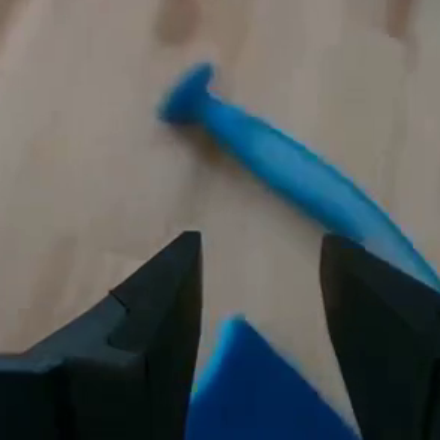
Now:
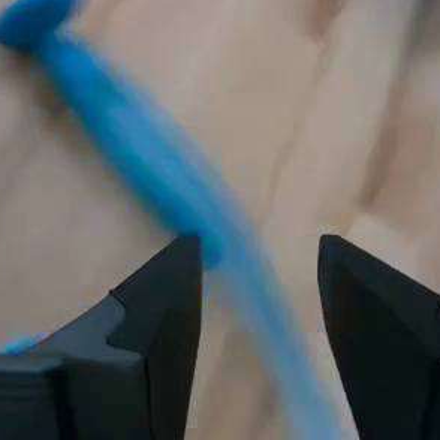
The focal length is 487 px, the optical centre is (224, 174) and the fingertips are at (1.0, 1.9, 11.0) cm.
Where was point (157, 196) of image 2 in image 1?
[300, 199]
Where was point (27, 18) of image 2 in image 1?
[180, 96]
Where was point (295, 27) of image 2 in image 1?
[378, 34]
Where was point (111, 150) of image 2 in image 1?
[261, 170]
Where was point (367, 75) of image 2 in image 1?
out of view
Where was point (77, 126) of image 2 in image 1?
[232, 162]
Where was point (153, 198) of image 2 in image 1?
[298, 201]
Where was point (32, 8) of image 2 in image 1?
[182, 87]
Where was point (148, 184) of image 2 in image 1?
[293, 191]
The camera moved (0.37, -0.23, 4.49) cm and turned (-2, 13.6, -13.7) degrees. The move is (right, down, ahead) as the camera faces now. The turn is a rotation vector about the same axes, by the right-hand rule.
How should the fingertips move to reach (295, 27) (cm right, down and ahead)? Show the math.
In image 1: (378, 34)
Lens distortion: small
With the camera's turn undone = (378, 34) rotated by (2, -13.6, 13.7) degrees = (288, 49)
Parallax in y = 49 - 27 = 22 px
Pixels from centre = 49 - 174 = -125 px
Depth = (focal length * move down - pixels from centre * move ahead) / parallax = (487 * (-0.23) - (-125) * 4.49) / 22 = (-112.01 - (-561.25)) / 22 = 449.24 / 22 = 20.4 cm
Right of the camera = (x - centre x) * depth / focal length = (295 - 224) * 20.4 / 487 = 3.0 cm
Down from the camera = (y - centre y) * depth / focal length = (27 - 174) * 20.4 / 487 = -6.2 cm
From the fingertips = (right, down, depth) - fingertips = (3.0, -6.2, 20.4) - (1.0, 1.9, 11.0) = (2.0, -8.1, 9.4) cm
Between the fingers? no
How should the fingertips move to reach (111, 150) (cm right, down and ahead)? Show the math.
In image 1: (261, 170)
Lens distortion: small
With the camera's turn undone = (261, 170) rotated by (2, -13.6, 13.7) degrees = (148, 148)
Parallax in x = 148 - 111 = 37 px
Pixels from centre = 148 - 224 = -76 px
Depth = (focal length * move right - pixels from centre * move ahead) / parallax = (487 * 0.37 - (-76) * 4.49) / 37 = (180.19 - (-341.24)) / 37 = 521.43 / 37 = 14.1 cm
Right of the camera = (x - centre x) * depth / focal length = (111 - 224) * 14.1 / 487 = -3.3 cm
Down from the camera = (y - centre y) * depth / focal length = (150 - 174) * 14.1 / 487 = -0.7 cm
From the fingertips = (right, down, depth) - fingertips = (-3.3, -0.7, 14.1) - (1.0, 1.9, 11.0) = (-4.3, -2.6, 3.1) cm
Between the fingers? no
